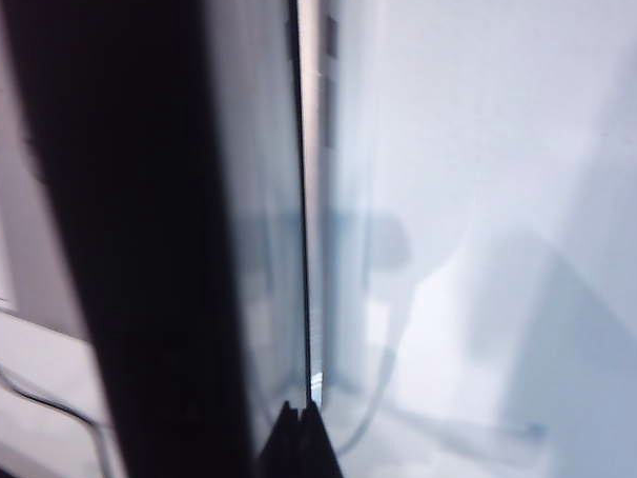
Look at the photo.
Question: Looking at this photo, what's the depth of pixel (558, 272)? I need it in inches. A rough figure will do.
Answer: 7 inches.

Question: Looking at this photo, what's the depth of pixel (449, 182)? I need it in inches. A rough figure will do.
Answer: 7 inches.

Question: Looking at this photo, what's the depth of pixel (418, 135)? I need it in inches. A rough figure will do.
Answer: 7 inches.

